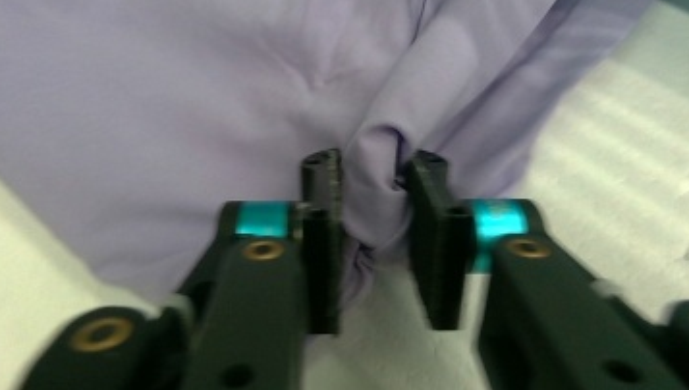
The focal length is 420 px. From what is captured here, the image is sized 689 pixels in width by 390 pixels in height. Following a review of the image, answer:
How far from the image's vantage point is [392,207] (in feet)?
0.311

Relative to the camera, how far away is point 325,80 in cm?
11.7

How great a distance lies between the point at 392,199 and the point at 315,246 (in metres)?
0.025

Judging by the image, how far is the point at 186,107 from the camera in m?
0.117

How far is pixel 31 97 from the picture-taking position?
4.88 inches

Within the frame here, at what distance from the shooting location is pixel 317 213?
0.079 meters

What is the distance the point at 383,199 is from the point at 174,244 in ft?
0.173

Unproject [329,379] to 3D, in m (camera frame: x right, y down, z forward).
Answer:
(-0.004, 0.043, 0.096)

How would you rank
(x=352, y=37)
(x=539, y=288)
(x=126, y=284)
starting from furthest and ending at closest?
(x=352, y=37) > (x=126, y=284) > (x=539, y=288)

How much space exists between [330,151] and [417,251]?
0.102 feet

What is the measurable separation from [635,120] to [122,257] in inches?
5.62

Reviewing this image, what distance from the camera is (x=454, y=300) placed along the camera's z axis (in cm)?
8.0

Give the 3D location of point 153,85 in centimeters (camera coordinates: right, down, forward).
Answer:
(-5.6, -3.2, 12.2)

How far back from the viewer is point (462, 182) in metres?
0.103

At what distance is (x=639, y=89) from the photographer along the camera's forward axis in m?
0.123

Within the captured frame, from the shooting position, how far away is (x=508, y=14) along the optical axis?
0.113 m

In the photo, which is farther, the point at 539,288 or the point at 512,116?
the point at 512,116

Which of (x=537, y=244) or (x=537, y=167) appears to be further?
(x=537, y=167)

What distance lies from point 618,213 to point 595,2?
0.063m

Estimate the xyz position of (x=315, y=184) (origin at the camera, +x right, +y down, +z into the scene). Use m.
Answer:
(-0.006, -0.002, 0.088)

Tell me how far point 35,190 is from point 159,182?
36 mm

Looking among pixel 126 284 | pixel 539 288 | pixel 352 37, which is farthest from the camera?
pixel 352 37

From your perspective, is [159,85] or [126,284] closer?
[126,284]
